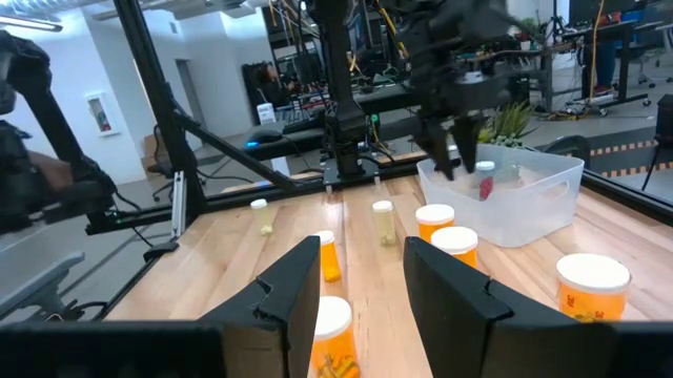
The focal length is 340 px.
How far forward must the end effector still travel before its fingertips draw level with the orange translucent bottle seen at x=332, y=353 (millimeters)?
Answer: 108 millimeters
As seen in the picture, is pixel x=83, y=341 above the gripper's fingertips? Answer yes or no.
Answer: no
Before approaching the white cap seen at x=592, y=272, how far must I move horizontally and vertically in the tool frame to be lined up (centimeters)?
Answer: right 18.6 centimeters / down 9.3 centimeters
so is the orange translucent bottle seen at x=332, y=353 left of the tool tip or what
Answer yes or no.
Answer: yes
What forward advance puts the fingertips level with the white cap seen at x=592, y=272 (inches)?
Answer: 4.9 inches
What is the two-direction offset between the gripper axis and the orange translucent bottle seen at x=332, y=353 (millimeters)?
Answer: left 12 millimeters / down 156 millimeters
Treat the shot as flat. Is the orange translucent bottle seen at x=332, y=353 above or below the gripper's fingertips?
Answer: below
